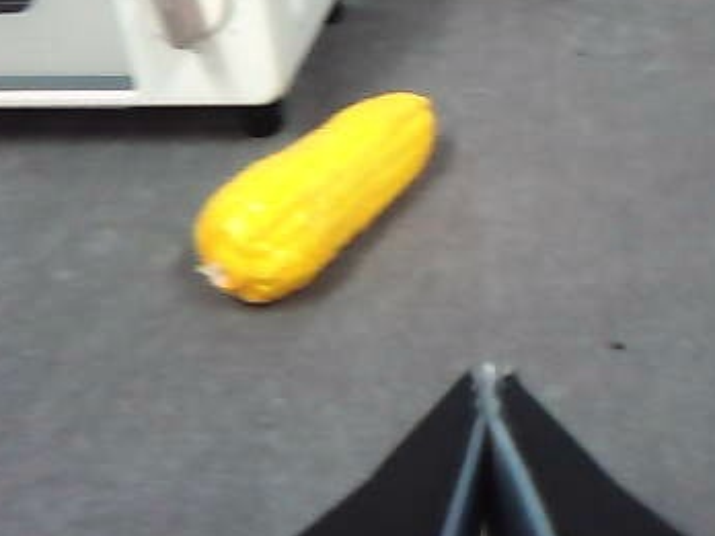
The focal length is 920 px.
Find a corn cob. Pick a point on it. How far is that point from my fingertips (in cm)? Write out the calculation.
Where the fingertips would meet: at (494, 393), depth ≈ 13.4 cm
Corn cob: at (315, 194), depth ≈ 33.4 cm
Ahead = object depth − fingertip depth = 33.4 − 13.4 = 20.0 cm
Right of the fingertips ≈ -6.5 cm
Down from the fingertips ≈ -3.3 cm
Straight-line distance = √(ahead² + right² + down²) = √(20.0² + (-6.5)² + (-3.3)²) = 21.3 cm
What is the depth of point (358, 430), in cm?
28.6
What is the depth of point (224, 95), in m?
0.410
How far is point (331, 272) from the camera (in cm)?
35.3
